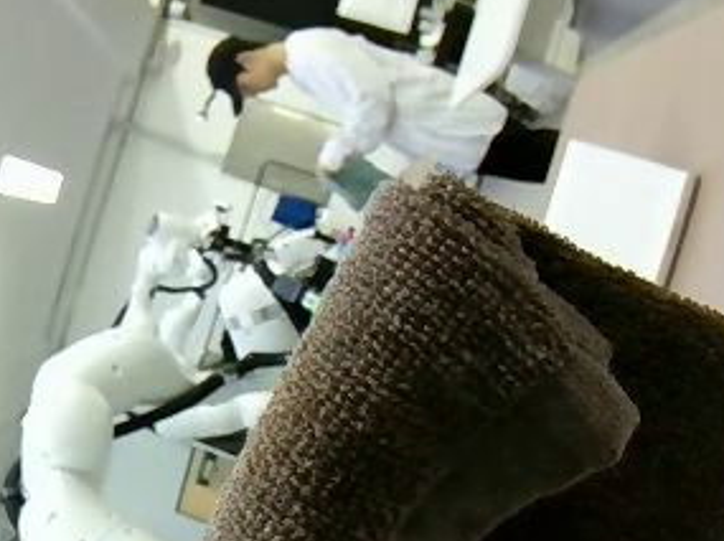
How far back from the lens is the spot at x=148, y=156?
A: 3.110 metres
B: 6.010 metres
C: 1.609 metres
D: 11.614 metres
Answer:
B: 6.010 metres
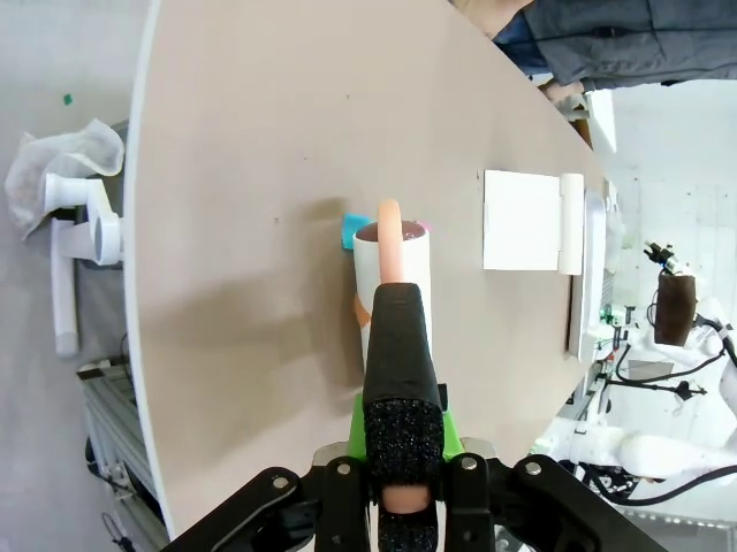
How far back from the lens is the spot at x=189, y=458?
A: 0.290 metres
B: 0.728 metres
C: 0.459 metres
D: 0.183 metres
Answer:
D: 0.183 metres
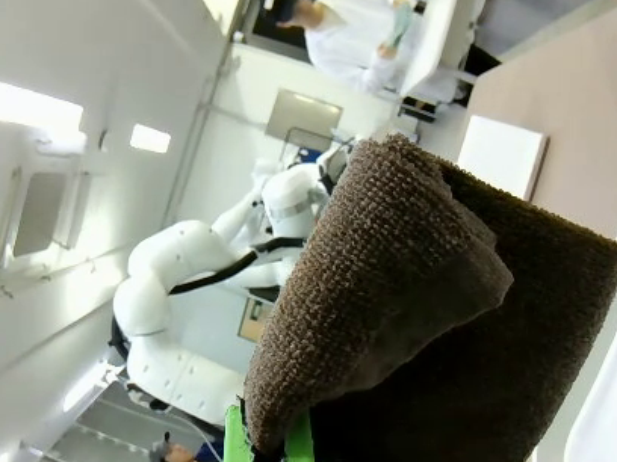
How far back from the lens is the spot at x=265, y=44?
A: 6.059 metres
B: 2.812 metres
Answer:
A: 6.059 metres
